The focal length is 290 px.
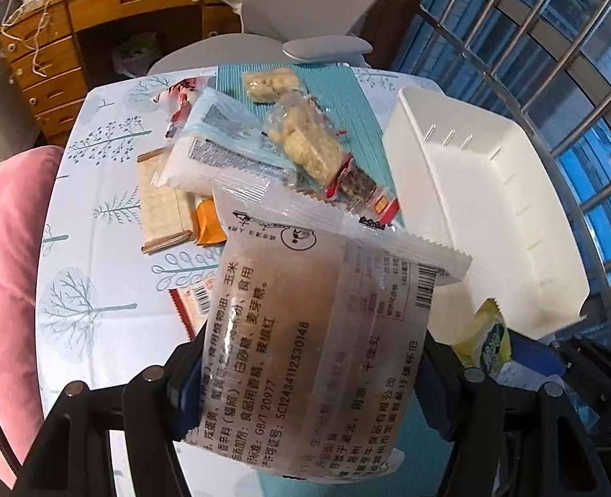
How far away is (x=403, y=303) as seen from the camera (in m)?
0.09

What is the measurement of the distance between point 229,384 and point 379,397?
47 millimetres

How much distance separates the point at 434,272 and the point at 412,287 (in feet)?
0.04

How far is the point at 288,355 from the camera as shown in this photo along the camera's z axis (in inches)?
3.23

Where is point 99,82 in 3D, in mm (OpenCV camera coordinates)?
(-902, -711, 893)

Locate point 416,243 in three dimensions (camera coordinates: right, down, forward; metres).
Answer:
(0.039, -0.001, 0.100)

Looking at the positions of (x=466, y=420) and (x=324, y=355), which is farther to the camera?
(x=324, y=355)

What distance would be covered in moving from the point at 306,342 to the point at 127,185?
312 mm

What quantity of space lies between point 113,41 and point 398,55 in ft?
4.41

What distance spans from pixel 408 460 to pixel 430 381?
23.5 cm

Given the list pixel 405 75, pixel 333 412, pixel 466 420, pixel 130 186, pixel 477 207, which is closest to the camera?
pixel 466 420

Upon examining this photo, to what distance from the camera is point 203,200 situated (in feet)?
0.92

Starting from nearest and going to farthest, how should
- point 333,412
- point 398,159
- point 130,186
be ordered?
point 333,412
point 130,186
point 398,159

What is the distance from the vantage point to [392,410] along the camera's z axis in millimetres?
83

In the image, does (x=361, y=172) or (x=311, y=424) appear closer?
(x=311, y=424)

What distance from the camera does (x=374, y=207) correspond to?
0.32m

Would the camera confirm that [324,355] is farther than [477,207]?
No

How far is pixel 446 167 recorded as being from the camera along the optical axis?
0.39 meters

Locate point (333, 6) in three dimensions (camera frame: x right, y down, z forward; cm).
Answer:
(6.6, -58.9, 53.8)

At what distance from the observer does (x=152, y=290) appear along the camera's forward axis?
0.26 meters

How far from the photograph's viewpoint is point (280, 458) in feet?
0.26

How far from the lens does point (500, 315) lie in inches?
5.90

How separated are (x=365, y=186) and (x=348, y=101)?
0.18 m
